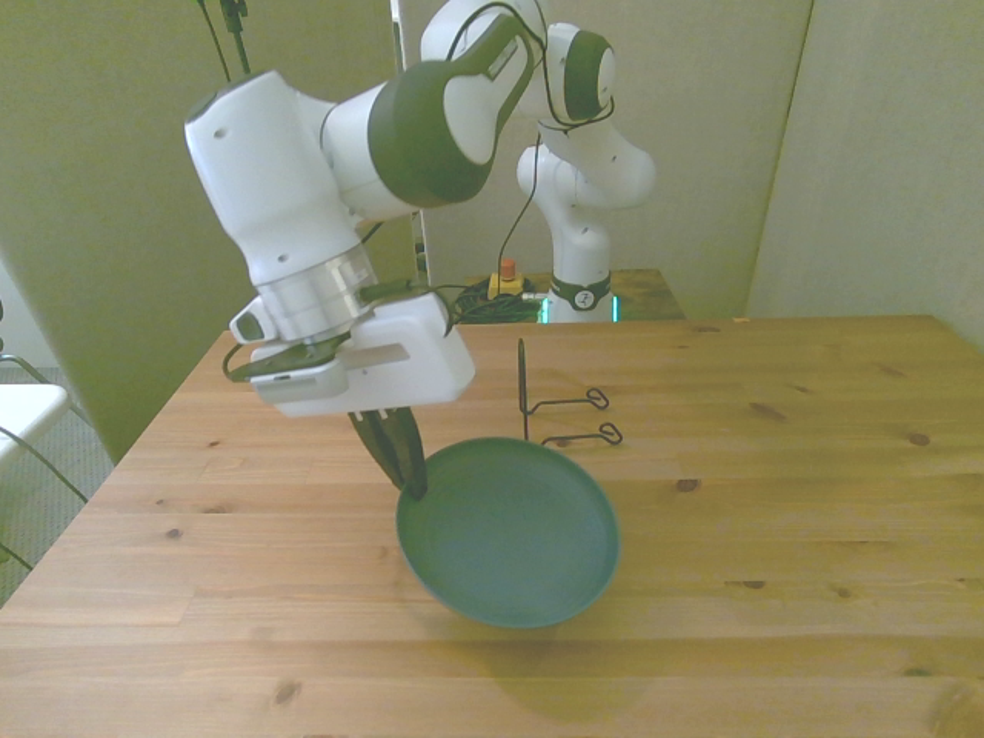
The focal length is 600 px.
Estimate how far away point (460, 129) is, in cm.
41.0
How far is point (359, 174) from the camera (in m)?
0.445
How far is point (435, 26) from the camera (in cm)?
58.7
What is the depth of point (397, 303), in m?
0.428
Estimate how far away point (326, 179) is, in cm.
42.2
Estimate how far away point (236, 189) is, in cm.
39.9
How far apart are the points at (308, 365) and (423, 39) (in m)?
0.359
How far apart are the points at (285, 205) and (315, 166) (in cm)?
3.6
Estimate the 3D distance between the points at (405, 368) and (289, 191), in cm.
14.4
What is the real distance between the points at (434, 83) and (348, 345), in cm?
19.7
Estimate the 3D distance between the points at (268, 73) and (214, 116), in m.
0.047
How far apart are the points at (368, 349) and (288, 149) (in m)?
0.149
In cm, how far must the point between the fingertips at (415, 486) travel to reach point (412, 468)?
2.8
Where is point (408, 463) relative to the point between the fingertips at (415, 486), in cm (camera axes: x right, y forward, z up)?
-0.3, -2.7, 2.5
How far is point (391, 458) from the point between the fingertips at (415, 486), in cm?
3.9
